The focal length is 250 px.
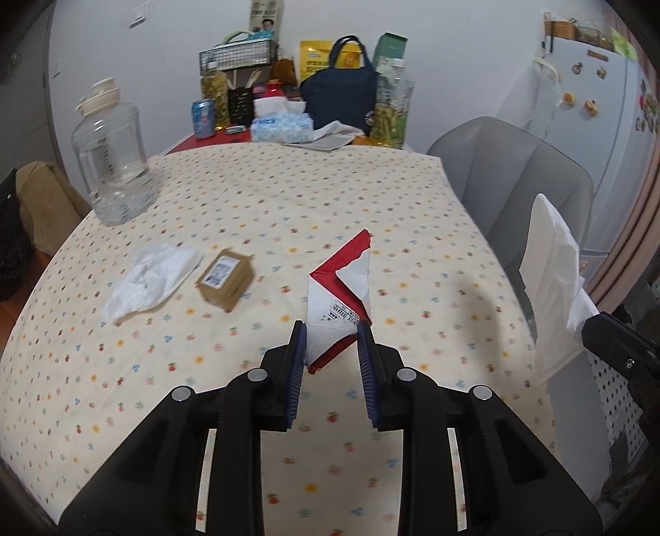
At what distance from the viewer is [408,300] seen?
0.231 metres

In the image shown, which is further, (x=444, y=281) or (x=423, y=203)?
(x=423, y=203)

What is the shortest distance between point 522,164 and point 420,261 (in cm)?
49.8

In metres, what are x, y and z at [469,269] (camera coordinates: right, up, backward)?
(0.165, -0.006, -0.268)

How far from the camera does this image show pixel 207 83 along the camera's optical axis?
1.806 feet

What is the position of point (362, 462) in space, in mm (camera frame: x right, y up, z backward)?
(22, -130, -128)

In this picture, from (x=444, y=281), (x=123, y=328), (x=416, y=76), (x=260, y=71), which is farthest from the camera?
(x=416, y=76)

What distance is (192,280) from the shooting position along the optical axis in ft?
0.749

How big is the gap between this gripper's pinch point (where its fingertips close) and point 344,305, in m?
0.016

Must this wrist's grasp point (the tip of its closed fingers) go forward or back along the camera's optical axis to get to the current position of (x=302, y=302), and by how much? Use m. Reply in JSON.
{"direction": "forward", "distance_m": 0.091}

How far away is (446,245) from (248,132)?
608 millimetres

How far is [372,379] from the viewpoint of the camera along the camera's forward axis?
0.082 m

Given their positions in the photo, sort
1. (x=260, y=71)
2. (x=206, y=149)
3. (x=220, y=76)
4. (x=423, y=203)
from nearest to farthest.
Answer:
(x=423, y=203) → (x=206, y=149) → (x=220, y=76) → (x=260, y=71)

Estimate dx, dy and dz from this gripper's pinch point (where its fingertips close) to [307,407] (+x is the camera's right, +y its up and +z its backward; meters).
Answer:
(-0.015, -0.065, -0.025)

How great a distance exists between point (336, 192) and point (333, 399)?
0.948 feet

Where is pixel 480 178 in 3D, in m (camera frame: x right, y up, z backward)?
(0.396, 0.224, -0.556)

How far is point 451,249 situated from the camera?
0.291 metres

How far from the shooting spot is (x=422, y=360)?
0.186m

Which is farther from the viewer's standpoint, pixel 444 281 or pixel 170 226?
pixel 170 226

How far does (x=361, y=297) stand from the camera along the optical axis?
13.9cm

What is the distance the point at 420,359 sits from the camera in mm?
186

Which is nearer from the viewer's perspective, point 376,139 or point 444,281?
point 444,281

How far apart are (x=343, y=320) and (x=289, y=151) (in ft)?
1.469

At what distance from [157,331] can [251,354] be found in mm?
94

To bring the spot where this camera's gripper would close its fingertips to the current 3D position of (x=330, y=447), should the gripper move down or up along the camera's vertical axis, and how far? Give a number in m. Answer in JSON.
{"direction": "down", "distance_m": 0.086}

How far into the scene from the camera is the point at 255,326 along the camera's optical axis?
19.9 cm

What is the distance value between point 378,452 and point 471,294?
186 mm
